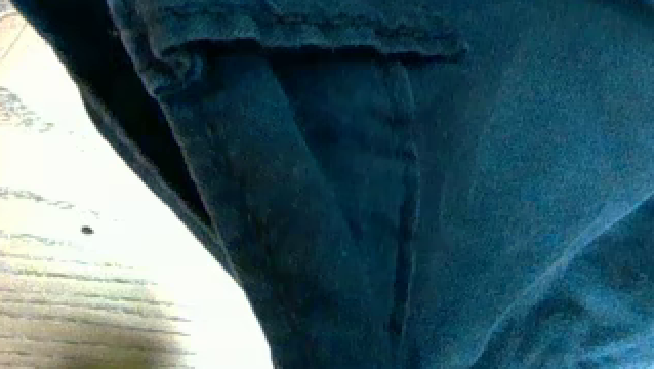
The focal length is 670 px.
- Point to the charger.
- I don't see the charger anywhere in the frame.
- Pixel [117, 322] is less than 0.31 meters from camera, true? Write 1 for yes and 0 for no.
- 1
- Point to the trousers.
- [577, 115]
